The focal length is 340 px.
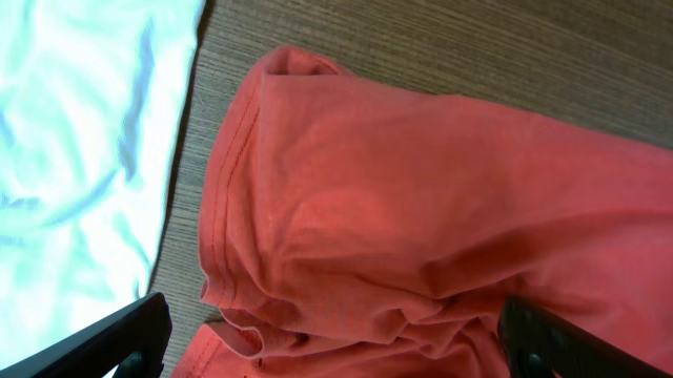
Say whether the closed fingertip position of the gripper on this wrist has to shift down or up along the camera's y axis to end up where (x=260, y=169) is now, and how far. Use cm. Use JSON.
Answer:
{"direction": "up", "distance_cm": 4.4}

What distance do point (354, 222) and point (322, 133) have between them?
51mm

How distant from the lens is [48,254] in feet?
0.53

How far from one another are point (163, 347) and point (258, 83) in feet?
0.42

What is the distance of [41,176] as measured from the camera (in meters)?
0.16

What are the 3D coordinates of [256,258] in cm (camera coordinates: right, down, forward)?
(-4.3, 3.7, 18.3)

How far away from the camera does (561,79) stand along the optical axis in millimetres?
196

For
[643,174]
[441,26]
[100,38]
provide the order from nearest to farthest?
1. [100,38]
2. [441,26]
3. [643,174]

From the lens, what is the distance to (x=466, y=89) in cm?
18.9

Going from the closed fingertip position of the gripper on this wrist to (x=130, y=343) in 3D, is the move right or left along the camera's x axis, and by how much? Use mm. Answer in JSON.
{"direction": "left", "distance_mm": 46}

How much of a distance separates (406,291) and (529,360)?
10.9 centimetres

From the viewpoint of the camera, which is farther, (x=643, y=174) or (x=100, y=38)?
(x=643, y=174)

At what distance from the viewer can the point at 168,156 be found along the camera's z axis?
0.557 ft

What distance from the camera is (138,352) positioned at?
0.267 ft

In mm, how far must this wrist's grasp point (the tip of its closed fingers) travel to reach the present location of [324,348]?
104

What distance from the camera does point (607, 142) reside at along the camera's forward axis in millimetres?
203

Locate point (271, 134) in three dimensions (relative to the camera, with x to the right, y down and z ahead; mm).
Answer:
(-34, -29, 178)

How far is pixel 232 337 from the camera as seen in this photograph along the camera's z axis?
18.2 centimetres

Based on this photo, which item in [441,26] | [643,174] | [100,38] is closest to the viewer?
[100,38]

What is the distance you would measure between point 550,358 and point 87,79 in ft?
0.67

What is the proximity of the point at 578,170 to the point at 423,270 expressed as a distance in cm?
11.2

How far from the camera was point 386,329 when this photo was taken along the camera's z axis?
0.18 meters

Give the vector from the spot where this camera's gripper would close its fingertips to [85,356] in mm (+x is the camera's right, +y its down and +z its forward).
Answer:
(-47, -2, -31)

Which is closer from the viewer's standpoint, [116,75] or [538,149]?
[116,75]

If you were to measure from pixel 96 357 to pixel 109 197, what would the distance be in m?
0.12

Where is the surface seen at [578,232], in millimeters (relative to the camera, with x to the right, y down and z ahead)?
(146, 26, 204)

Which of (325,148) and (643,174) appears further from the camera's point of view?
(643,174)
